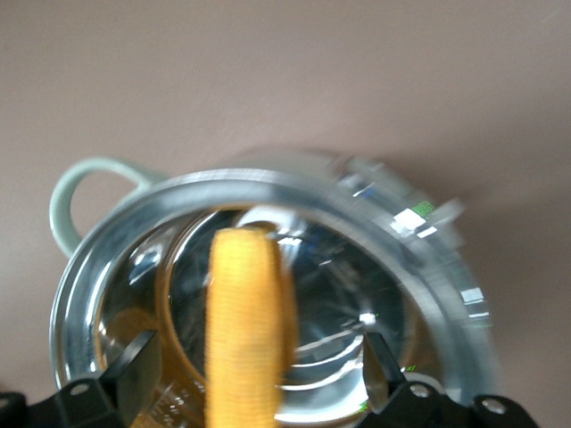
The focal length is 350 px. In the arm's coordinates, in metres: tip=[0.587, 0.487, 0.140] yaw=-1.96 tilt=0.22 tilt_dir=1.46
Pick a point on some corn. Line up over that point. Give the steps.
Corn: at (245, 331)
Spot straight below the gripper: (269, 332)
Gap right in the image ≈ -0.011 m
Gap up in the image ≈ 0.002 m
Image right, in the arm's axes = (cos(yaw), sin(yaw)) = (cos(-1.96), sin(-1.96)) = (-0.379, -0.925)
Image up, in the arm's axes = (-sin(yaw), cos(yaw)) = (0.925, -0.379)
Move = gap right × image right + gap up × image up = -0.011 × (-0.379, -0.925) + 0.002 × (0.925, -0.379) = (0.006, 0.009) m
Goal = tip + move = (0.587, 0.487) + (0.006, 0.009) = (0.593, 0.496) m
Distance to move = √(0.006² + 0.009²) = 0.011 m
Lined up already (within 0.02 m)? 0.011 < 0.02, so yes
